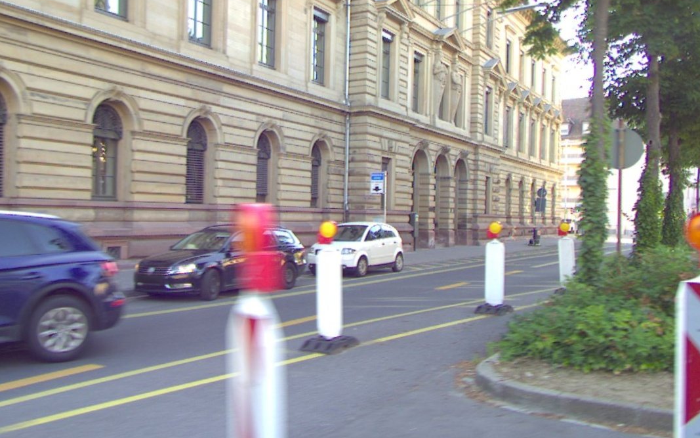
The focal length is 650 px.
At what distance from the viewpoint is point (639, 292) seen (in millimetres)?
7739

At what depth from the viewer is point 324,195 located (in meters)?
25.7

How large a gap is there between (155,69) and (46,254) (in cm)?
1156

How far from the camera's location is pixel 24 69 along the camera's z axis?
44.5 ft

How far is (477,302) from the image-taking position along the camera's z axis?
11.4 m

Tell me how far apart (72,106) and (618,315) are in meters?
12.8

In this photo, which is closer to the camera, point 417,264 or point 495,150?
point 417,264

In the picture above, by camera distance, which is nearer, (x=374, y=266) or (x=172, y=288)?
(x=172, y=288)

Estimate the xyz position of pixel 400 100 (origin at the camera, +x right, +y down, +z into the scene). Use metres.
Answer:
(2.21, -5.13, 29.79)

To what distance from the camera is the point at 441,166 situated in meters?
35.3

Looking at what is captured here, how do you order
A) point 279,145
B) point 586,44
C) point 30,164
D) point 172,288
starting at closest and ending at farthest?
1. point 586,44
2. point 172,288
3. point 30,164
4. point 279,145

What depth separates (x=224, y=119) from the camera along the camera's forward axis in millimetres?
19953

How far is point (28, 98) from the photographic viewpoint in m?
13.7

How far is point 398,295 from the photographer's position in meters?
12.2

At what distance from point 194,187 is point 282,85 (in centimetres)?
510

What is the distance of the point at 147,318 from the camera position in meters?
8.89

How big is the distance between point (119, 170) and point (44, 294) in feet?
34.7

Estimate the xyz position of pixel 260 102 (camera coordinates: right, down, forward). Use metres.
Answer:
(-3.03, -3.77, 21.59)

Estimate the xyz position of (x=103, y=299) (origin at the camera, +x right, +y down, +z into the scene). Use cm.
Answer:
(-287, 91, 724)

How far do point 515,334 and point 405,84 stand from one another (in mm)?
25022

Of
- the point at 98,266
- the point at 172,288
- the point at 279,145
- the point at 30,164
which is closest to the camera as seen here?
the point at 98,266

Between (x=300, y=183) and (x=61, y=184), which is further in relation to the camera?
(x=300, y=183)

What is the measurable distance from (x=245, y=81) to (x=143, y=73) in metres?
4.63
